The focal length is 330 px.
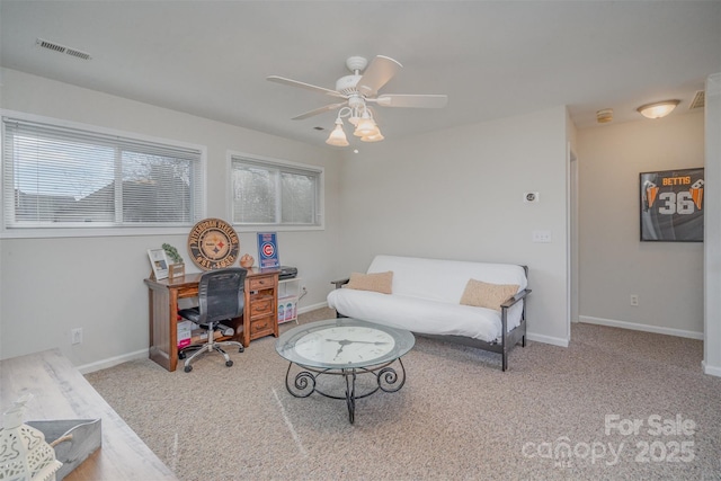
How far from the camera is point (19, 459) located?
767 mm

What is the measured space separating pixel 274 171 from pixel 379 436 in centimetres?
348

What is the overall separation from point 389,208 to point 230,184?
212cm

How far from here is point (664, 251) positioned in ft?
12.1

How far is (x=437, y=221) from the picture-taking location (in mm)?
4223

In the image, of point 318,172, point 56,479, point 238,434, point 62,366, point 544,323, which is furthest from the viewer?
point 318,172

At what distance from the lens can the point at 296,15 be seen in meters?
1.85

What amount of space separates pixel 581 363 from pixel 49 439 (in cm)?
358

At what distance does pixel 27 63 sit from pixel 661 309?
6373mm

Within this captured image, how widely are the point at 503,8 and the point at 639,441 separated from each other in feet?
8.48

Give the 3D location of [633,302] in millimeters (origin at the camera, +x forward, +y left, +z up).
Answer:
(3895, -3250, -737)

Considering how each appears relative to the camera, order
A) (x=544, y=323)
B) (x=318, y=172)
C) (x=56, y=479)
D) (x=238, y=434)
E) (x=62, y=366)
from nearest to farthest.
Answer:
(x=56, y=479), (x=62, y=366), (x=238, y=434), (x=544, y=323), (x=318, y=172)

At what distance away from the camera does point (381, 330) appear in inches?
105

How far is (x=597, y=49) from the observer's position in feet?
7.25

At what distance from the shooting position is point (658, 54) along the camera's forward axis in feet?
7.52

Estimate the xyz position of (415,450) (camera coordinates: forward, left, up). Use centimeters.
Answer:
(184, -31, -118)

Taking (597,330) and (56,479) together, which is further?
(597,330)

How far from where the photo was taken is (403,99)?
216 centimetres

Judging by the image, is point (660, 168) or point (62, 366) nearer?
point (62, 366)

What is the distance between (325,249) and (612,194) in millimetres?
3814

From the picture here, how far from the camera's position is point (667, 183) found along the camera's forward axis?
3.62 m

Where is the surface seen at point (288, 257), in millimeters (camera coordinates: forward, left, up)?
(4512, 986, -233)

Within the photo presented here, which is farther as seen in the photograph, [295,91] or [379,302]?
[379,302]
